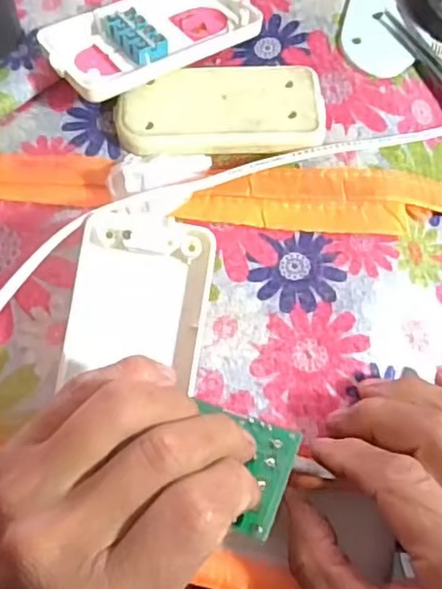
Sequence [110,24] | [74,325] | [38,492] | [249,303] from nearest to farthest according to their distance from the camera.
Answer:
[38,492] → [74,325] → [249,303] → [110,24]

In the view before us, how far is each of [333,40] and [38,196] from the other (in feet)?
0.651

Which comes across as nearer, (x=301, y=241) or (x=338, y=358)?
(x=338, y=358)

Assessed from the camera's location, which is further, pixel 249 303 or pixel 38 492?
pixel 249 303

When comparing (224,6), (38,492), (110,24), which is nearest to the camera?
(38,492)

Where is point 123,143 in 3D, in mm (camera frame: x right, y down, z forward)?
(-54, -84, 343)

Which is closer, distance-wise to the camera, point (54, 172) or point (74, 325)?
point (74, 325)

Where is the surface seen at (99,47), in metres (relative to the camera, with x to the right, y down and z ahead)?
(-0.071, -0.145, 0.358)

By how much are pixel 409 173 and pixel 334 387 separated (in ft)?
0.437

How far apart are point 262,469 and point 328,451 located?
0.092 ft

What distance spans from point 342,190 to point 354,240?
31mm

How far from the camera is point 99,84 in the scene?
0.335m

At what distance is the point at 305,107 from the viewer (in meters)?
0.344

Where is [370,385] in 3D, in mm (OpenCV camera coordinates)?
(68, 41, 285)

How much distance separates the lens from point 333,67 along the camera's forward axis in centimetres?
36.8

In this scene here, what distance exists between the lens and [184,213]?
13.29 inches

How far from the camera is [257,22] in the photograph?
0.373 m

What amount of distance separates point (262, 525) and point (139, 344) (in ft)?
0.321

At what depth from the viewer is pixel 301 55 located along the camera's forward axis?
37.3cm

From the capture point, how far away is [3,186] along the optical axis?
1.112 feet

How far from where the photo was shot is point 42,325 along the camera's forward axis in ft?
1.031

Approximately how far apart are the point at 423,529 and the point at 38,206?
244mm

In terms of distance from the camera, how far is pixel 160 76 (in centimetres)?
35.3
